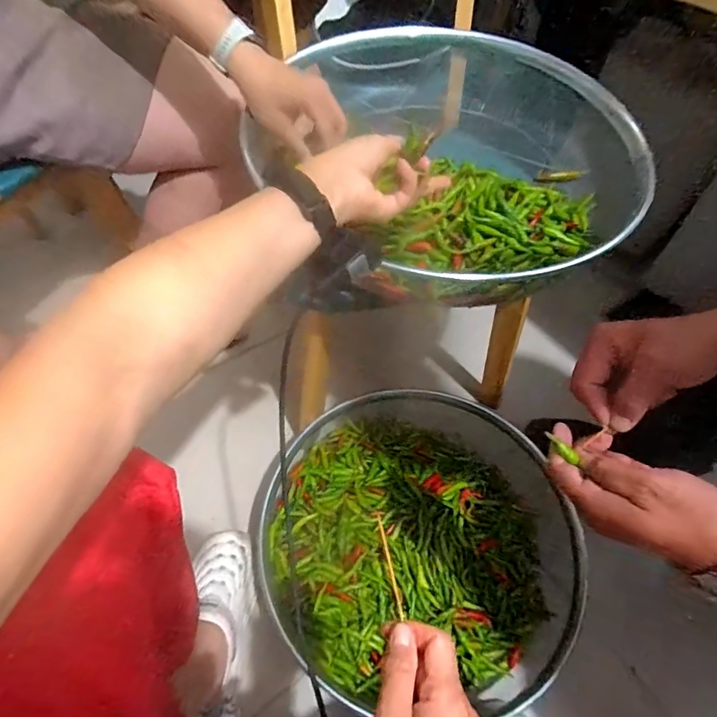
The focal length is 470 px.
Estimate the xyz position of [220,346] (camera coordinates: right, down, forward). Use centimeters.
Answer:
(-9.9, -0.9, 33.8)

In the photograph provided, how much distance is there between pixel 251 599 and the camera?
2.495ft

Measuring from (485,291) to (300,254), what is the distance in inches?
10.03

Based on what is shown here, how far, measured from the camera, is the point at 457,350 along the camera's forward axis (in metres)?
1.16

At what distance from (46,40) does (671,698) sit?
4.254 feet

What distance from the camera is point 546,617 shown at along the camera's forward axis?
0.76 m

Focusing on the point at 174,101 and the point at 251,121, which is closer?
the point at 251,121

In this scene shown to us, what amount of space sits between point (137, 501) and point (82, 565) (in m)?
0.07

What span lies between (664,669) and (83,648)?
80.4 centimetres

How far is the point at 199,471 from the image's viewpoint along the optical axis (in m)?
0.90

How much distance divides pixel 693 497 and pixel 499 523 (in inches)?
20.47

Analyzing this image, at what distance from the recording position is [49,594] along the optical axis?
0.40 meters

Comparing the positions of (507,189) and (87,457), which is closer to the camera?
(87,457)

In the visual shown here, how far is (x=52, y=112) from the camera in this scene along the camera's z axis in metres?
0.68

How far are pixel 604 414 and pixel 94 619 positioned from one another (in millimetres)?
484

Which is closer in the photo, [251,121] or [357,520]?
[251,121]

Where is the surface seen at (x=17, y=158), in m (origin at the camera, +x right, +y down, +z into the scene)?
(-0.497, -0.292, 0.686)

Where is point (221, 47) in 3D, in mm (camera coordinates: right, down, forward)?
(-162, -370, 560)

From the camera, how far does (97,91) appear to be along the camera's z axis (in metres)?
0.70

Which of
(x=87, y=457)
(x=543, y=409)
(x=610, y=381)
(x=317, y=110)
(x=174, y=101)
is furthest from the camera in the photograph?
(x=543, y=409)

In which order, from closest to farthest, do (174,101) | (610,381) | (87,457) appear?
(87,457)
(610,381)
(174,101)

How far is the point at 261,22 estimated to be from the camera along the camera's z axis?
70.2cm

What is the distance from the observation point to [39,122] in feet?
2.21
